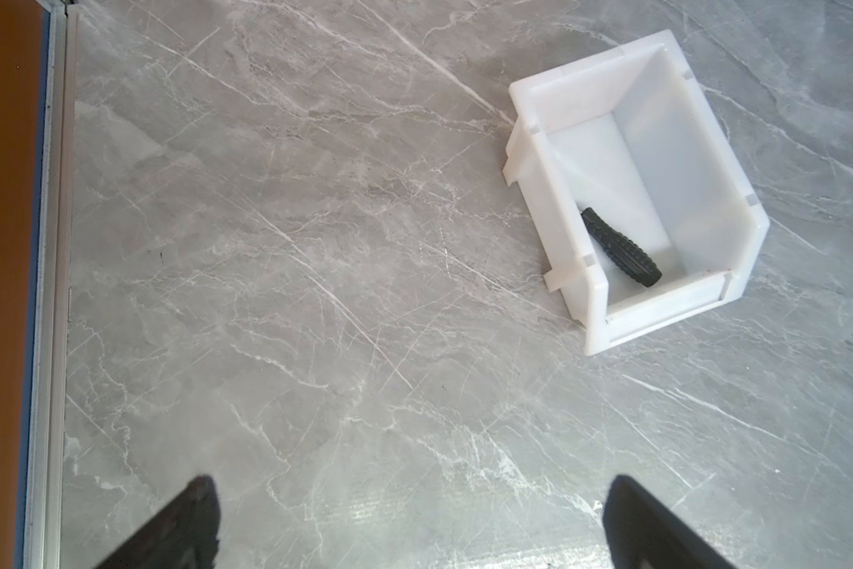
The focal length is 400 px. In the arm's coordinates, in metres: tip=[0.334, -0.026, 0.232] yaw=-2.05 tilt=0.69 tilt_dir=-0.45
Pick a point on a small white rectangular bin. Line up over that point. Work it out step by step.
Small white rectangular bin: at (617, 144)
Spot straight below the gripper: (419, 410)
Gap right in the picture ≈ 0.173 m
Gap up in the picture ≈ 0.204 m
Picture right, in the arm's axes = (cos(yaw), sin(yaw)) = (cos(-2.05), sin(-2.05)) = (-0.461, -0.887)
Picture up, in the arm's axes = (-sin(yaw), cos(yaw)) = (0.887, -0.461)
Move = gap right × picture right + gap up × picture up = 0.173 × (-0.461, -0.887) + 0.204 × (0.887, -0.461) = (0.101, -0.247) m
Target = tip + move = (0.334, -0.026) + (0.101, -0.247) = (0.435, -0.273) m
Length of the move = √(0.101² + (-0.247)²) = 0.267 m
Lined up already (within 0.02 m)? 0.267 ≥ 0.02, so no
